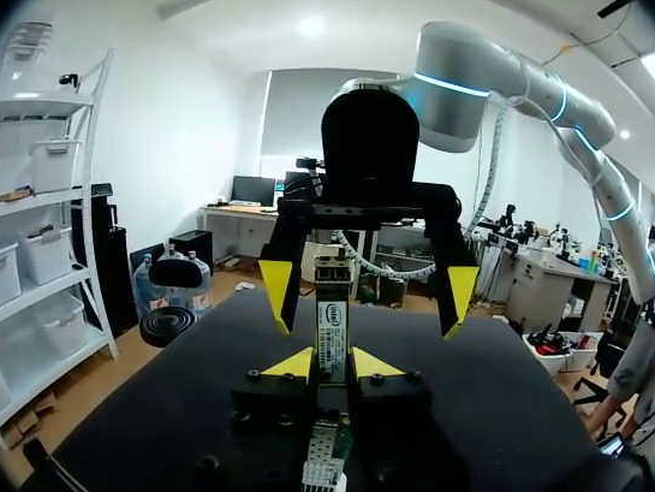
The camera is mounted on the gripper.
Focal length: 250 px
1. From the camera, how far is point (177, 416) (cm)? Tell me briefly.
Looks like 21 centimetres.
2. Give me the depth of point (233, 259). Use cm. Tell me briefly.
316 centimetres or so.
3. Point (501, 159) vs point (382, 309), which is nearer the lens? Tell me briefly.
That would be point (382, 309).
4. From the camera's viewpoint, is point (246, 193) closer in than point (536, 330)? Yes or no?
no
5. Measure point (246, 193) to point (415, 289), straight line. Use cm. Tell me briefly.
About 241 centimetres.
